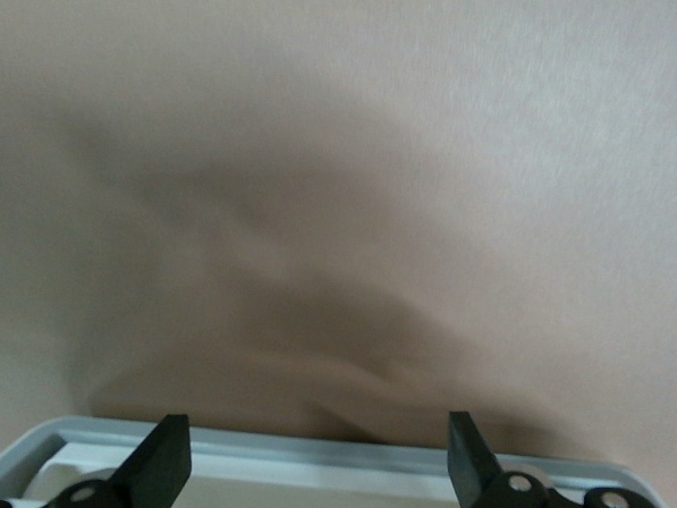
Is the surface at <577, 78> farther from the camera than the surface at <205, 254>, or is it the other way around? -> surface at <205, 254>
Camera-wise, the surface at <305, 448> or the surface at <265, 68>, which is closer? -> surface at <265, 68>
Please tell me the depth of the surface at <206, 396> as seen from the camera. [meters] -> 0.215
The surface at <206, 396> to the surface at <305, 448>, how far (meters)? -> 0.055
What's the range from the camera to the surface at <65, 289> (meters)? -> 0.207
